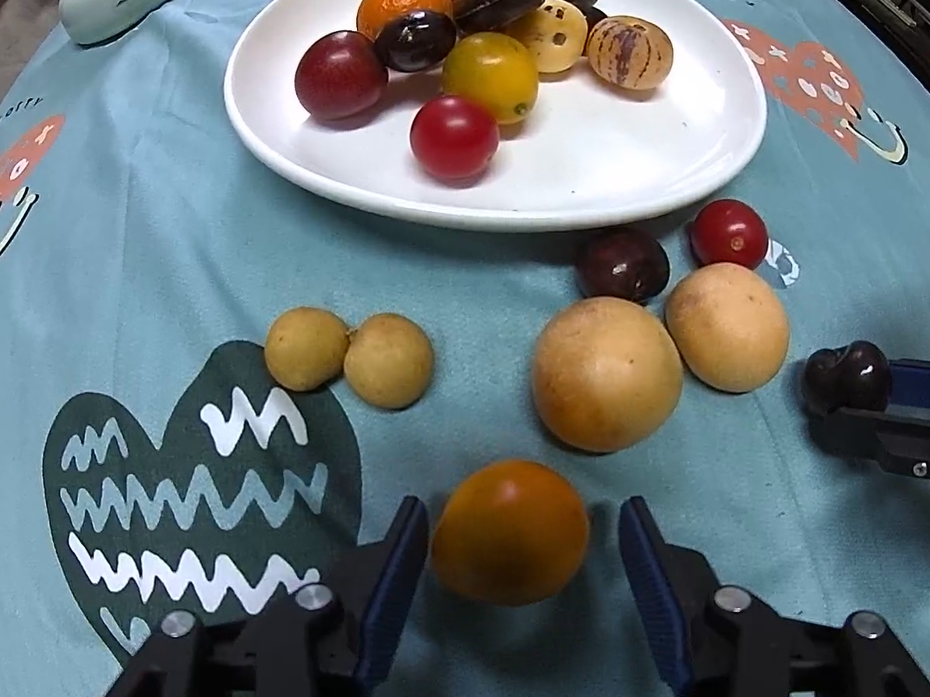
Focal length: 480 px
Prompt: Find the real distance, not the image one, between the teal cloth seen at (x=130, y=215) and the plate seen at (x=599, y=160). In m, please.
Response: 0.210 meters

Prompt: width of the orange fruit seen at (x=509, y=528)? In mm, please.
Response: 38 millimeters

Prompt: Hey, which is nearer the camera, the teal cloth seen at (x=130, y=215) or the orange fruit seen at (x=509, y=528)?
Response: The orange fruit

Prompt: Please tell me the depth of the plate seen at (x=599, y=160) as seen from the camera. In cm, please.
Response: 18.0 centimeters

